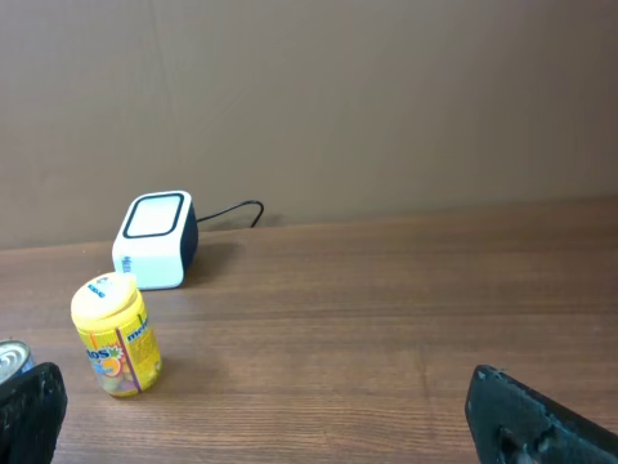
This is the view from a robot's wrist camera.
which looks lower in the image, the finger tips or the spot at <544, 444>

The spot at <544, 444> is lower in the image.

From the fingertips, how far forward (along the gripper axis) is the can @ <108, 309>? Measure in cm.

19.8 cm more.

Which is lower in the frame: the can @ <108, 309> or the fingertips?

The fingertips are lower in the frame.

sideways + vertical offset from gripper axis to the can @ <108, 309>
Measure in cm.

Move the gripper 12.5 cm to the left and 12.1 cm down.

